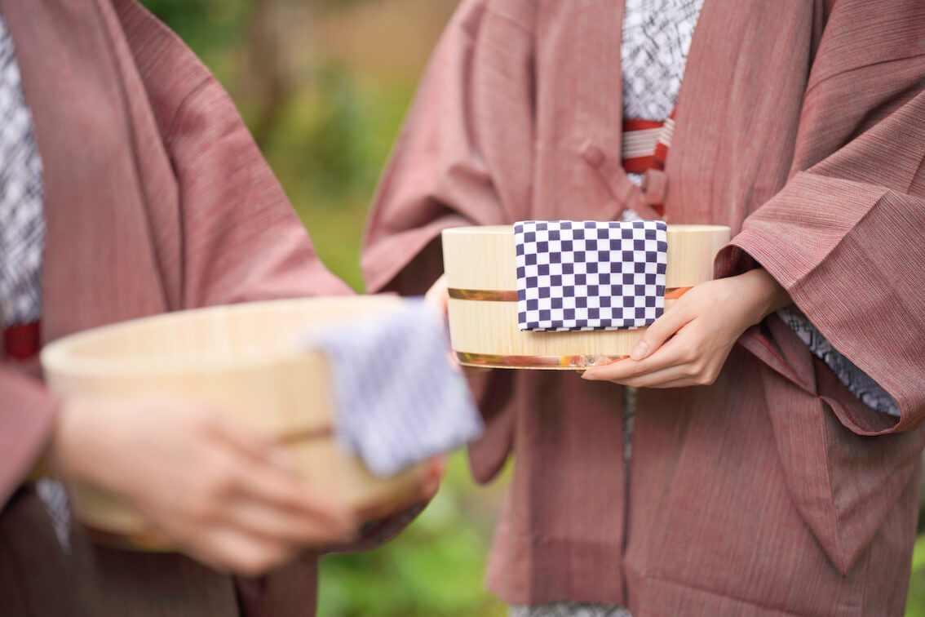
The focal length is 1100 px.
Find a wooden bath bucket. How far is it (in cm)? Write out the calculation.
Location: (233, 385)
Opposite edges: (47, 376), (422, 468)
Span in pixels = sqrt((422 - 47)^2 + (468 - 376)^2) = 386 px
Physical span ≈ 21.6 cm
Distance from the camera = focal length * physical span / span in pixels = 1100 * 21.6 / 386 = 61.6 cm
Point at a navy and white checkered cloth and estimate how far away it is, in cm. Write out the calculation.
Location: (398, 388)
Opposite edges: (365, 317), (427, 457)
Span in pixels = sqrt((427 - 365)^2 + (457 - 317)^2) = 153 px
Physical span ≈ 8.8 cm
Distance from the camera = focal length * physical span / span in pixels = 1100 * 8.8 / 153 = 63.3 cm
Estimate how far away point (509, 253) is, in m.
0.881
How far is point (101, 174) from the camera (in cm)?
77.6
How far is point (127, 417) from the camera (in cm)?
58.6
